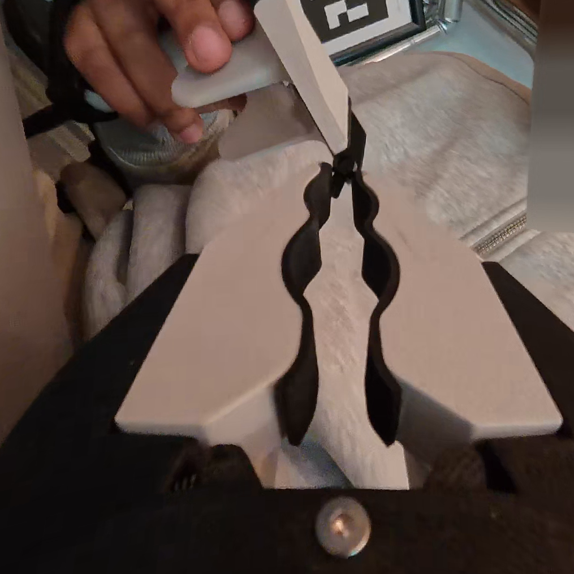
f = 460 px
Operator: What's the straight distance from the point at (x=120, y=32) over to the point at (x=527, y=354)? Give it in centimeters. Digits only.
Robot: 20.9
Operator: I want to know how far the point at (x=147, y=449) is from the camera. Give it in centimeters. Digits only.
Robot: 6.9
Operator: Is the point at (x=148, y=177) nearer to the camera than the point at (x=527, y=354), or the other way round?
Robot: point at (x=527, y=354)
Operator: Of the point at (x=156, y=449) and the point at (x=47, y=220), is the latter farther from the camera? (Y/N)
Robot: Y
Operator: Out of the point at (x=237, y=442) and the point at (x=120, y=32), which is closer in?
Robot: point at (x=237, y=442)
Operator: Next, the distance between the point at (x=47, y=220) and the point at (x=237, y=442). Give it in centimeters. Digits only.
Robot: 20.4
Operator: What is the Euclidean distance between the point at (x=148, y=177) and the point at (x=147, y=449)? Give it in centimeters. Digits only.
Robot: 25.3
